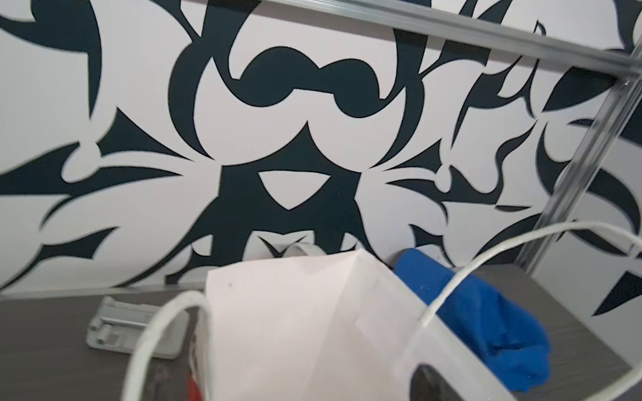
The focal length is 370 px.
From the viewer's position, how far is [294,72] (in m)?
0.485

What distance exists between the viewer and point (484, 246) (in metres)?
0.837

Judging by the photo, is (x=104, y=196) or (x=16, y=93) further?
(x=104, y=196)

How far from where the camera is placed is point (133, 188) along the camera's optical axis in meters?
0.478

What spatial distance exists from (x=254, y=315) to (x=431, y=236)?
55.6 cm

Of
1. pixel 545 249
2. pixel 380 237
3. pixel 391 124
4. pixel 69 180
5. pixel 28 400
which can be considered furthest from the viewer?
pixel 545 249

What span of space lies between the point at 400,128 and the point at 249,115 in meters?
0.247

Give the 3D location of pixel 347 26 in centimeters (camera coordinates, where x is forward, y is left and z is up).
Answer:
(48.1, -3.4, 21.5)

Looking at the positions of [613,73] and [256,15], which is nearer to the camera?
[256,15]

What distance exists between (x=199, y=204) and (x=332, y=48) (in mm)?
274

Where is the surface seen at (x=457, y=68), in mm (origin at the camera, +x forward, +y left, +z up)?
(582, -206, 192)

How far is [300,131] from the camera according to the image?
53.5cm

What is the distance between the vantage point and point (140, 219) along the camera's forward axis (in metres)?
0.502

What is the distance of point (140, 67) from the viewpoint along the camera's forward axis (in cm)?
40.8

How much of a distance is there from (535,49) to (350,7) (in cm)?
31.5

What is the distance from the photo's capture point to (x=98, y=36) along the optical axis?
375 mm

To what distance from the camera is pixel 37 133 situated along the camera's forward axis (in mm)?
399

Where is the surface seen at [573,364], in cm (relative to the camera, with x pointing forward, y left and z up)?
(64.8, -39.4, -24.0)

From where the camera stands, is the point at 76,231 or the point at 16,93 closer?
the point at 16,93

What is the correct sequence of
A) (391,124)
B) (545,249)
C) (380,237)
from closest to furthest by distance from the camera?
(391,124) → (380,237) → (545,249)

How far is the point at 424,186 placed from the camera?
2.244ft

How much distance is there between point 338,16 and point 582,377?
0.623 meters

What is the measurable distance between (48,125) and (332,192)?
400mm
